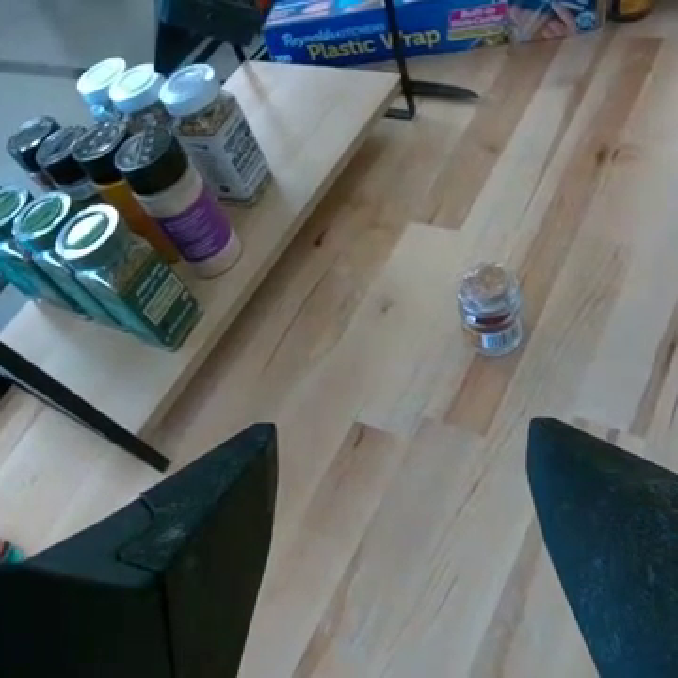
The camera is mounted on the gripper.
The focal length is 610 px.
The gripper backs away from the white lid at column 191, row 91 by moving to the right.
to line up with the gripper, the spice jar at column 215, row 134 should go in the frame to the right.
